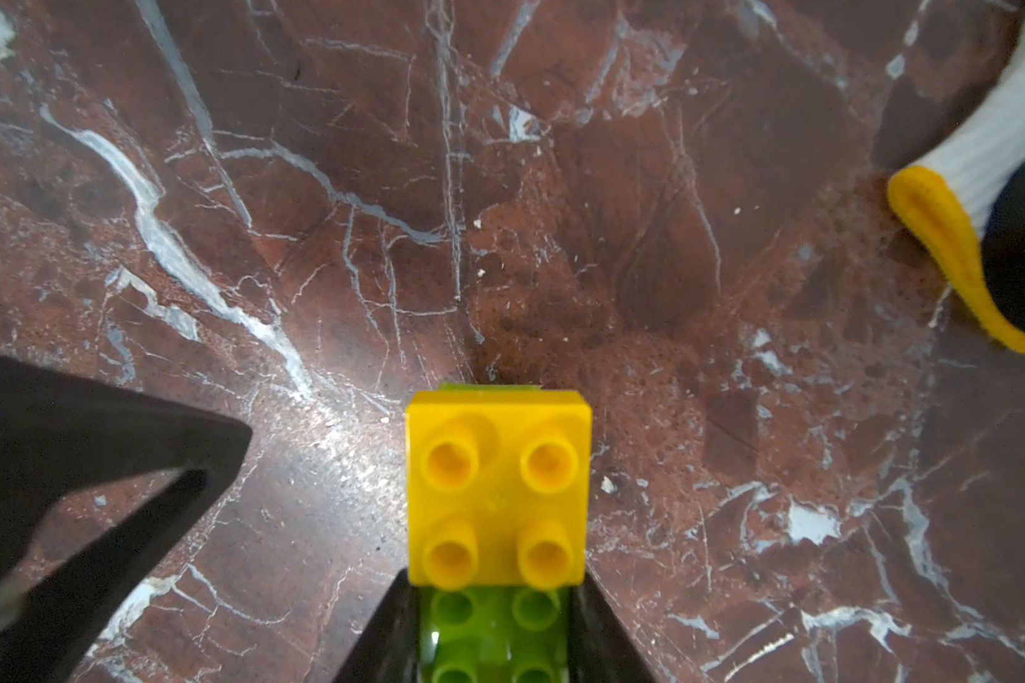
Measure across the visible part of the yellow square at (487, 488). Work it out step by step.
Actual span ≈ 3.2 cm
Edge pixels: (407, 488), (588, 488)
Span in pixels = 588 − 407 = 181 px
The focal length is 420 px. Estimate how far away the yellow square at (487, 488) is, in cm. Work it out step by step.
Depth = focal length × actual span ÷ span in pixels = 420 × 3.2 ÷ 181 = 7.4 cm
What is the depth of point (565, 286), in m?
0.148
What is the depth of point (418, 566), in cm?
7.7
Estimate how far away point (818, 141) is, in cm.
13.9
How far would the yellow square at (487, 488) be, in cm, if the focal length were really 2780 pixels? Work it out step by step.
Depth = focal length × actual span ÷ span in pixels = 2780 × 3.2 ÷ 181 = 49.1 cm
